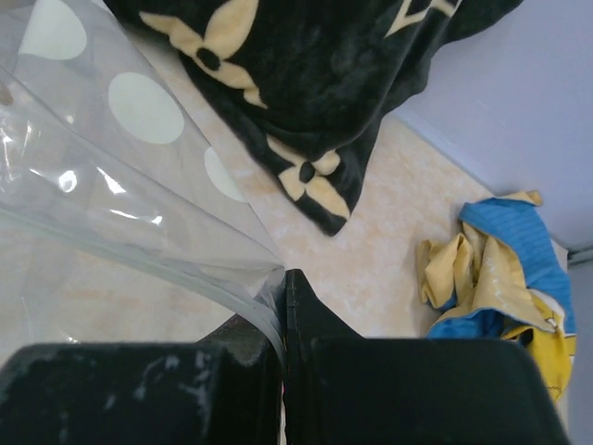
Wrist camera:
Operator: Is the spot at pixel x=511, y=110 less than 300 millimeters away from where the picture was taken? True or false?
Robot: false
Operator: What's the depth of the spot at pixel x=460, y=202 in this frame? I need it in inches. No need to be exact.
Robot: approx. 23 inches
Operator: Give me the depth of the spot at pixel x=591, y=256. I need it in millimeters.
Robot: approx. 669 millimeters
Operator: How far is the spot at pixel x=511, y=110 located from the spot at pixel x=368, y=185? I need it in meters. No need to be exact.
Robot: approx. 0.25 meters
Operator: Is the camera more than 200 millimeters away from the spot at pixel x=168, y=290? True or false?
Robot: true
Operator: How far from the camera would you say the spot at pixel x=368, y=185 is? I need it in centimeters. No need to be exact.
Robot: approx. 51 centimeters
